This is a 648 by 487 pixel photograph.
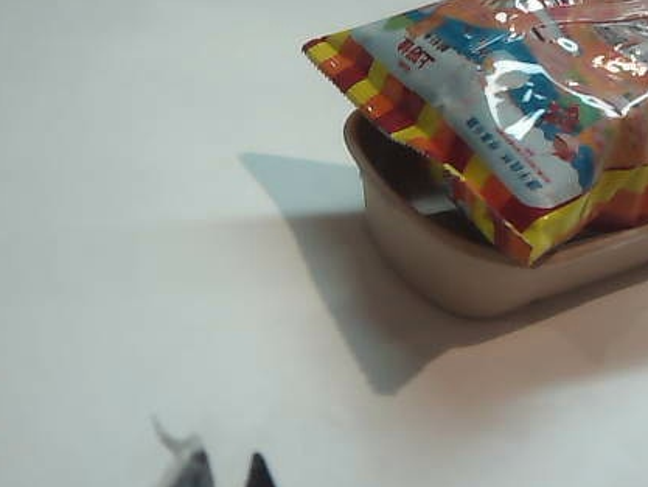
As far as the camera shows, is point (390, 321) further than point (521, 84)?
Yes

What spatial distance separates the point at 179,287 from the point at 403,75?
0.120 m

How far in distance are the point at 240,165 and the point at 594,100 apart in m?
0.172

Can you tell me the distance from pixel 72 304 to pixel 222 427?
7.8cm

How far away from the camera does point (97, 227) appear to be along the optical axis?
298 mm

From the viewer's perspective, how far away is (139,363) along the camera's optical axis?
0.251 metres

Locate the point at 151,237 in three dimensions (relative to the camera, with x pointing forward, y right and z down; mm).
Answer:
(299, -74, -3)

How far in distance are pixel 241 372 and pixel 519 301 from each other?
0.113m

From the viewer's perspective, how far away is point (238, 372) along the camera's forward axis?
0.253 metres

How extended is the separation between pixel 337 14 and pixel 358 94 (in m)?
0.247

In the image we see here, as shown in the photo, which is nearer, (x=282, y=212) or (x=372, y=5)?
(x=282, y=212)

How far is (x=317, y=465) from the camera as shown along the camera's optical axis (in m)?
0.231

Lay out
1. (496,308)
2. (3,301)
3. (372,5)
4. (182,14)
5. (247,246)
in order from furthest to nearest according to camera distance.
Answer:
(372,5), (182,14), (247,246), (496,308), (3,301)

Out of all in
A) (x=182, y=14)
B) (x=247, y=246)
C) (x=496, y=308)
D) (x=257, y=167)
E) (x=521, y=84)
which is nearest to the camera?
(x=521, y=84)

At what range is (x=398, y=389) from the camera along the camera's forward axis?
258 millimetres

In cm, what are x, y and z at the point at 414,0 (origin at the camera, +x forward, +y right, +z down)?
(53.4, 6.9, -18.6)

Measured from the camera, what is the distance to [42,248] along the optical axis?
0.936 ft

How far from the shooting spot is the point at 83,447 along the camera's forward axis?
224 mm

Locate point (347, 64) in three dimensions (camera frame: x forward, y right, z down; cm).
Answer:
(28.6, 1.0, -7.3)

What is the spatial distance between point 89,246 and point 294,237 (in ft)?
0.286

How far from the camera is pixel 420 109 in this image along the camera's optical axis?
254mm

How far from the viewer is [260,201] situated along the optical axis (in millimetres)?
327

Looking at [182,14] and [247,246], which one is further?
[182,14]
